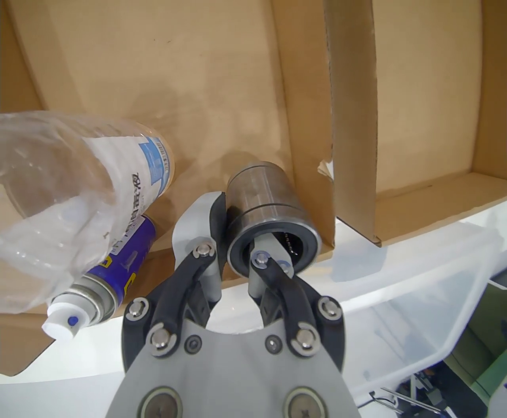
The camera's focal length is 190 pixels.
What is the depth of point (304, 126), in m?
0.15
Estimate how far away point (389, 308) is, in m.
0.29
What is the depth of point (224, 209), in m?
0.13
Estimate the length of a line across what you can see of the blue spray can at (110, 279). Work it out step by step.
Physical size: about 10.6 cm
Endpoints: (51, 337), (155, 237)
Size in pixels = sqrt((155 - 51)^2 + (337 - 237)^2) = 144 px
